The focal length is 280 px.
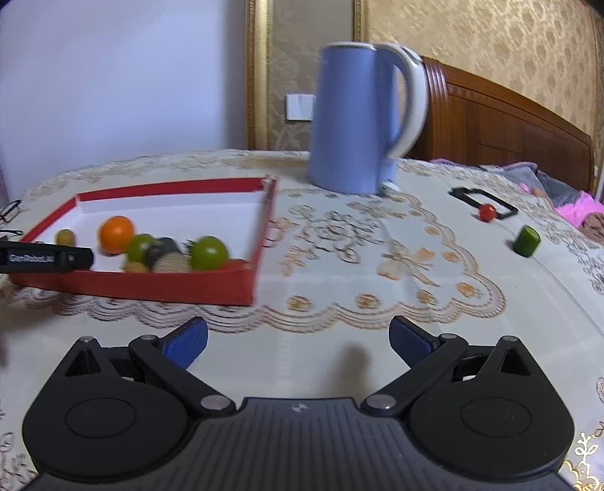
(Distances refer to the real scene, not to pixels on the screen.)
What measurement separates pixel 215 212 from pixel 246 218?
4.5 cm

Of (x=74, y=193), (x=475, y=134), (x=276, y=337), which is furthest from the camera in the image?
(x=475, y=134)

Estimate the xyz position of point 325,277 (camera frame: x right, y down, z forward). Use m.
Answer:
(0.022, 0.021, 0.236)

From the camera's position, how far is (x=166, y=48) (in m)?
0.709

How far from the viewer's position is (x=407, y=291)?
0.718 ft

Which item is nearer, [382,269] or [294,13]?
[382,269]

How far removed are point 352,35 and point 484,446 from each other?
40.83 inches

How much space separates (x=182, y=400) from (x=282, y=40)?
96.3 cm

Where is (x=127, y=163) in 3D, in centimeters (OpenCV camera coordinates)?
(-44.5, -23.1, 61.1)

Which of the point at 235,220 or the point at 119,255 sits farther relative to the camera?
the point at 235,220

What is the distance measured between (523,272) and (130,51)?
1.204 m

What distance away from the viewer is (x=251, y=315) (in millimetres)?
197

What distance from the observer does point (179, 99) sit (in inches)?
32.11

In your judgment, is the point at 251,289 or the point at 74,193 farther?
the point at 74,193

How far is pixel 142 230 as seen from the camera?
0.296 meters

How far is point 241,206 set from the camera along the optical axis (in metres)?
0.345

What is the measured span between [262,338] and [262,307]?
3.0 centimetres

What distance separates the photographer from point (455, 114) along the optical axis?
34.03 inches

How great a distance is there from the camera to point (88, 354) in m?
0.069

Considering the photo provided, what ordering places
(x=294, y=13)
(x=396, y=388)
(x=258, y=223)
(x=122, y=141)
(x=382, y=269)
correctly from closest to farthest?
1. (x=396, y=388)
2. (x=382, y=269)
3. (x=258, y=223)
4. (x=294, y=13)
5. (x=122, y=141)

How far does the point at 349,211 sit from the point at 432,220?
110 millimetres

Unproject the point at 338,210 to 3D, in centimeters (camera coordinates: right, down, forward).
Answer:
(5.0, -5.3, 35.3)

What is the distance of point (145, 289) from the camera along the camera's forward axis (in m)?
0.193
